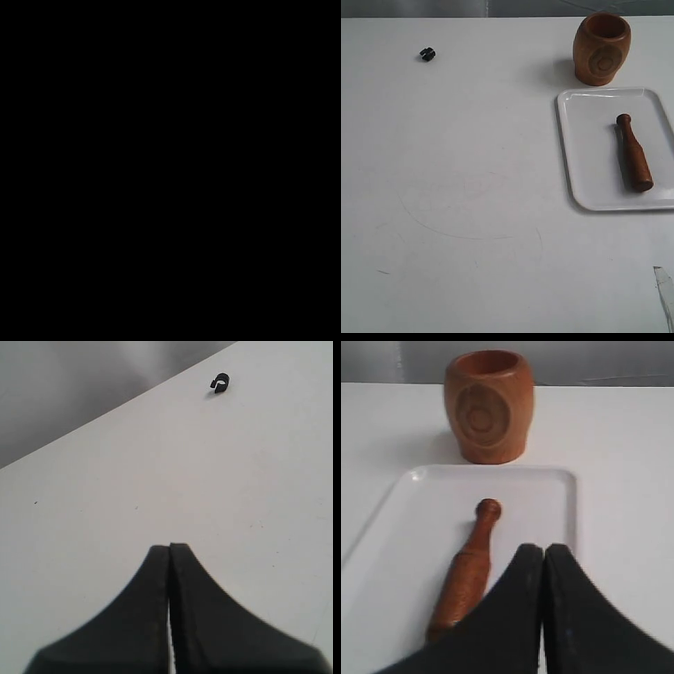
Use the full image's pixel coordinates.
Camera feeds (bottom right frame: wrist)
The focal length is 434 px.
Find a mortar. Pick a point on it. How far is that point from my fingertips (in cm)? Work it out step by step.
Where the fingertips would meet: at (542, 598), depth ≈ 12.0 cm
Mortar: at (489, 405), depth ≈ 48.1 cm
Forward = object depth - fingertip depth = 48.1 - 12.0 = 36.1 cm
Right of the fingertips ≈ -5.4 cm
Down from the fingertips ≈ -11.2 cm
Total distance = √(forward² + right² + down²) = √(36.1² + (-5.4)² + (-11.2)²) = 38.2 cm
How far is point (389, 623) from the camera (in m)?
0.339
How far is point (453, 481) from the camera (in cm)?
50.3
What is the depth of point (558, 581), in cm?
9.3
